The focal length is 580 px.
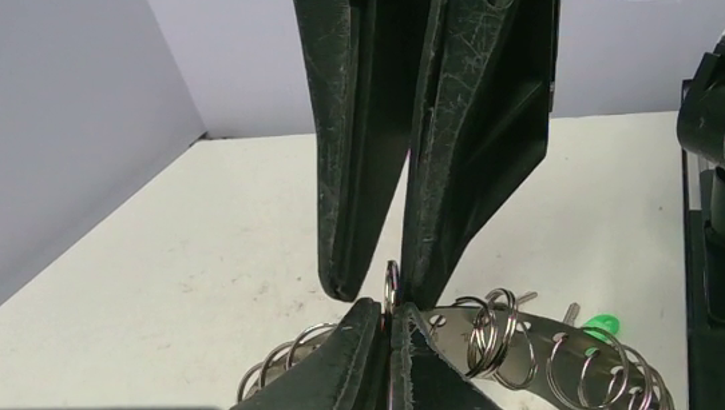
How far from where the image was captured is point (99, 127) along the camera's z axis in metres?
0.83

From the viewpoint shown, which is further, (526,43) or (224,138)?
(224,138)

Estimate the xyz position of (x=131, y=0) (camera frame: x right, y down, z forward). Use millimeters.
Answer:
(-329, -292, 879)

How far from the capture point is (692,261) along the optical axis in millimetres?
431

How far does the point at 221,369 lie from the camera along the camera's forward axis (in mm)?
483

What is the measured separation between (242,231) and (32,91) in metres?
0.33

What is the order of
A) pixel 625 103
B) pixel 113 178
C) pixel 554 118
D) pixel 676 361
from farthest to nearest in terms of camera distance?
1. pixel 113 178
2. pixel 554 118
3. pixel 625 103
4. pixel 676 361

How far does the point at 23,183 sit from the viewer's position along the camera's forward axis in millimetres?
741

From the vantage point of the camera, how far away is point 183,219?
73.0 centimetres

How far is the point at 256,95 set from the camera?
3.052 feet

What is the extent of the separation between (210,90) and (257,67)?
0.354 ft

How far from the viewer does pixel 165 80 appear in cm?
93.7

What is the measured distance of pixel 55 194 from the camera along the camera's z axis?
2.553 feet

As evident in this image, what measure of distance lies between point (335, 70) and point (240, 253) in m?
0.50

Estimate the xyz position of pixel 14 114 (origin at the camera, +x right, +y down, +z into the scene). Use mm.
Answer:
(-415, -107, 732)

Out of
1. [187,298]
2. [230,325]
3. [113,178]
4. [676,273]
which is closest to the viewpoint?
[676,273]

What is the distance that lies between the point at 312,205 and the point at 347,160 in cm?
53.4

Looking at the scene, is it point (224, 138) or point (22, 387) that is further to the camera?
point (224, 138)

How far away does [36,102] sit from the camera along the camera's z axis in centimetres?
75.6

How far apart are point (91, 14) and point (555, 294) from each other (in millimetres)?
716

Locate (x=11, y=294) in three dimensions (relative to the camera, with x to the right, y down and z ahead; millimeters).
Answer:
(-408, 106, 699)

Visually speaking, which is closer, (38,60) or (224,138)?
(38,60)

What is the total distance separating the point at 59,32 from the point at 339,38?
756 millimetres
